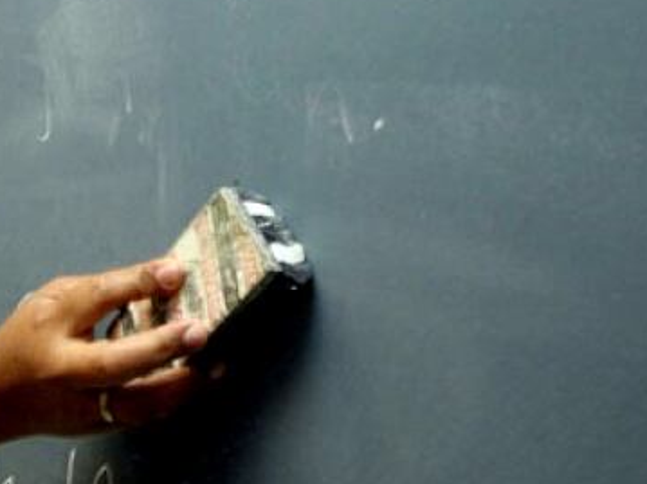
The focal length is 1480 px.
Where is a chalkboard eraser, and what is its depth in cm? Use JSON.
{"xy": [227, 272], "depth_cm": 75.3}
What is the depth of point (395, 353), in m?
0.728
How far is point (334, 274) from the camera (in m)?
0.753
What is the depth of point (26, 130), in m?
0.934
